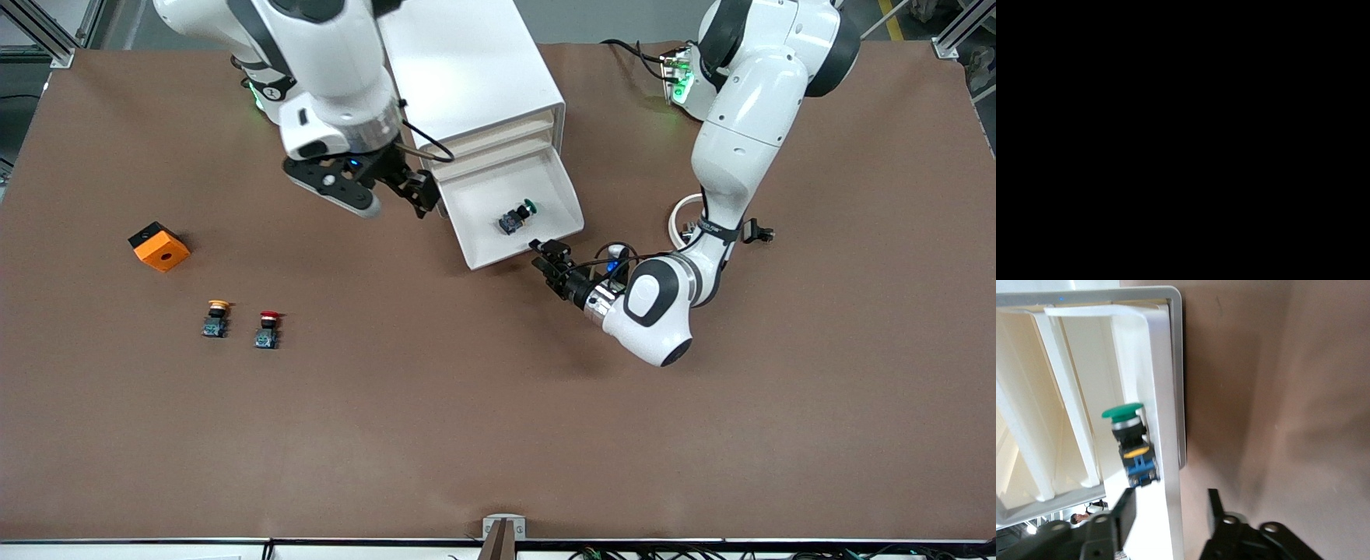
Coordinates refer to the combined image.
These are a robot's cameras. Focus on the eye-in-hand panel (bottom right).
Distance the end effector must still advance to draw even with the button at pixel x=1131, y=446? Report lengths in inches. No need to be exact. 2 inches
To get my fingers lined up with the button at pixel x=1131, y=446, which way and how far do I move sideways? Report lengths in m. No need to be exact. Left: 0.04 meters
